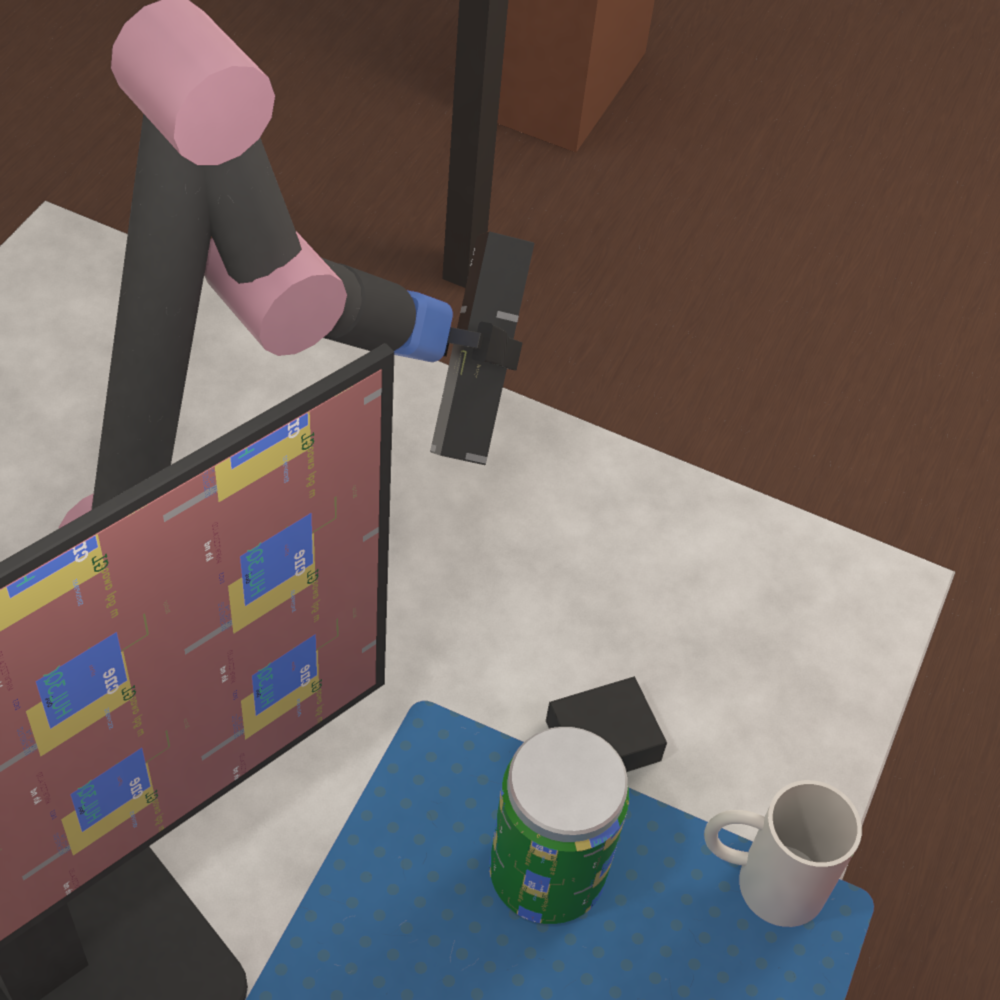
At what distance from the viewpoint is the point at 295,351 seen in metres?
1.062

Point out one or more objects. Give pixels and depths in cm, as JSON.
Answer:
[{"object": "mug", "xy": [807, 834], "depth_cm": 120.0}]

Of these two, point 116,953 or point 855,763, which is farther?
point 855,763

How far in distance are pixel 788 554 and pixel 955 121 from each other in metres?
1.985

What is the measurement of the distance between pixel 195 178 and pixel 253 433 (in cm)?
22.1

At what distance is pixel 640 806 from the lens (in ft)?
4.069

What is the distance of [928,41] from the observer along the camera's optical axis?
128.26 inches

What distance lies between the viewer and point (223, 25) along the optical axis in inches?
123.05

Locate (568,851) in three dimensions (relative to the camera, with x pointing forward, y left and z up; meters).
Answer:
(1.073, -0.046, -0.234)

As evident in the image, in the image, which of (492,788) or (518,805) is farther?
(492,788)

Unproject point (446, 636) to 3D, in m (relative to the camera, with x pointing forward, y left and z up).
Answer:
(1.321, 0.044, -0.112)

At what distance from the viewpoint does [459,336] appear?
4.005 feet

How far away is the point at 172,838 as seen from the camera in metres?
1.198

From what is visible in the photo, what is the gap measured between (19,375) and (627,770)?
0.656 meters

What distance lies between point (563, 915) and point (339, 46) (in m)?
2.306

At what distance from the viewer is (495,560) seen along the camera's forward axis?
53.97 inches

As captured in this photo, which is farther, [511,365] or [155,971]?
[511,365]

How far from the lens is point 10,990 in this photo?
106.7 cm
